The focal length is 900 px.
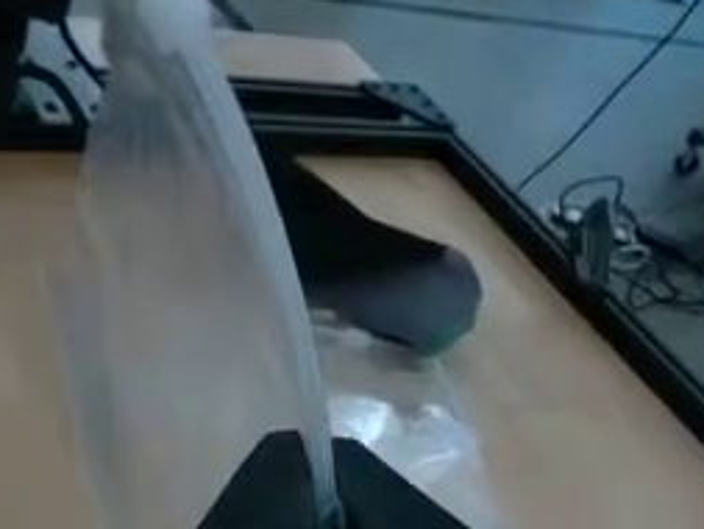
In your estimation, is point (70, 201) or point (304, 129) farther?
point (304, 129)

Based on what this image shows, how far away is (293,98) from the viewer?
2.275 ft

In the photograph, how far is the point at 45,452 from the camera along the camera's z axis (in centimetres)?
36.8

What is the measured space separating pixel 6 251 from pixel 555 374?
32.9 centimetres

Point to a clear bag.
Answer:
(187, 207)

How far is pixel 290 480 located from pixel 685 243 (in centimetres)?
270.9

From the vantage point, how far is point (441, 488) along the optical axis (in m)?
0.45

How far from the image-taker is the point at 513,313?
1.982 ft

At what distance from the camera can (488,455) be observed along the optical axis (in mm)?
484

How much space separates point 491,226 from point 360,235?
0.20 m

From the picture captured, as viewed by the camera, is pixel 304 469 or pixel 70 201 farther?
pixel 70 201

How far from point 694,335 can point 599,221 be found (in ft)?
5.65

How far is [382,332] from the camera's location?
0.52 metres

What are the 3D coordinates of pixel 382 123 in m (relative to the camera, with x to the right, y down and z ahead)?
(0.021, -0.107, 0.714)

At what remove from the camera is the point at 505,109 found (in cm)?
298.3

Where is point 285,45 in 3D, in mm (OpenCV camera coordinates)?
(-61, -191, 809)

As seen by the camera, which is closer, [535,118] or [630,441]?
[630,441]

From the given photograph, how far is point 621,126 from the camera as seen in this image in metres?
3.23
